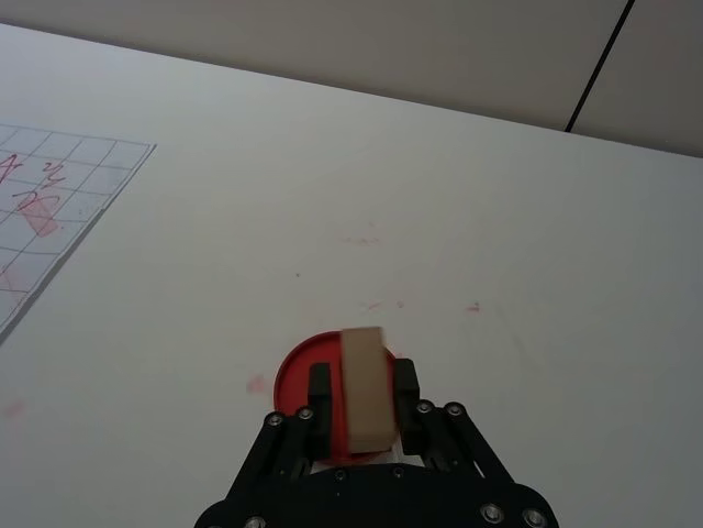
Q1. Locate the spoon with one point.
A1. not visible

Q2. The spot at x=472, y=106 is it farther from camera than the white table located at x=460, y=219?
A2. yes

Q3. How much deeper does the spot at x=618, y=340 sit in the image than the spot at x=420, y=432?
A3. about 3.9 inches

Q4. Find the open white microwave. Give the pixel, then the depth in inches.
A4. not in this picture

